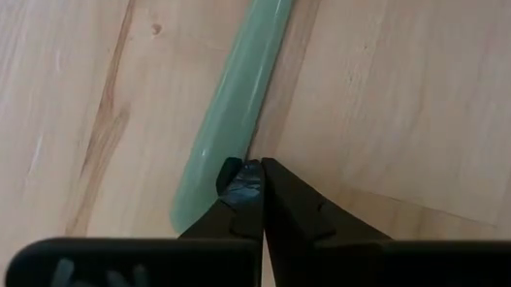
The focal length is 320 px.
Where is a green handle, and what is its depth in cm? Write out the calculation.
Location: (230, 121)
Endpoints: (215, 93), (259, 110)
Apparent size = sqrt((259 - 215)**2 + (110 - 93)**2) = 47 px
Actual size ~ 1.5 cm
Depth = focal length * actual size / apparent size = 320 * 1.5 / 47 = 10.2 cm
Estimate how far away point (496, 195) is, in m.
0.086
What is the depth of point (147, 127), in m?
0.110
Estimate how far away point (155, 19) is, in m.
0.113
